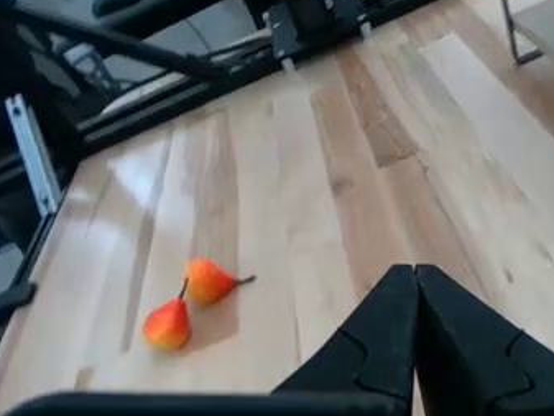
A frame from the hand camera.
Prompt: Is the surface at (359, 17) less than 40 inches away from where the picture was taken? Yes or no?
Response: Yes

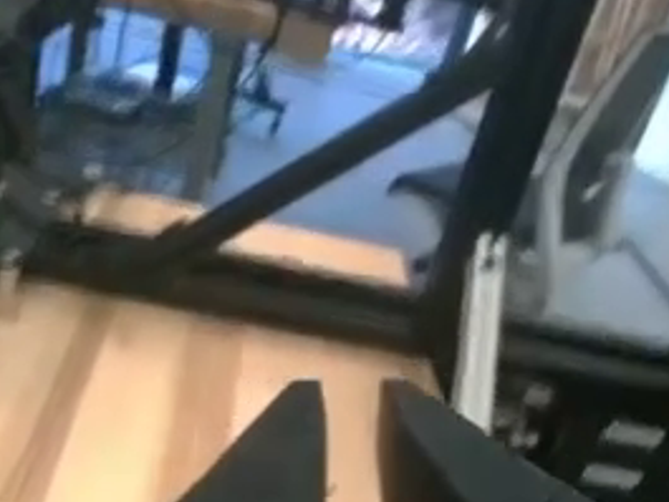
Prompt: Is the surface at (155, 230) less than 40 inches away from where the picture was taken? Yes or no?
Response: Yes

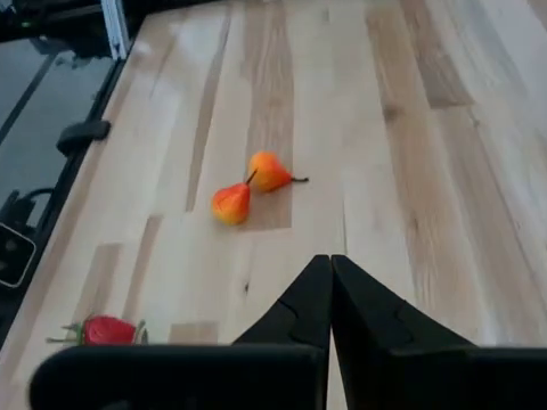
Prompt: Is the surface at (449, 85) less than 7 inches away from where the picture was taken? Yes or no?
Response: No

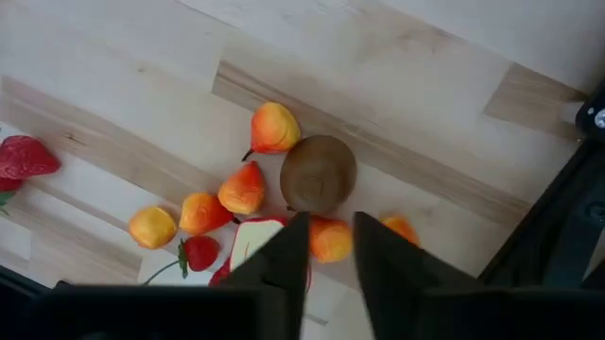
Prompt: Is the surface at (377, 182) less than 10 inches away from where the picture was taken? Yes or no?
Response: Yes

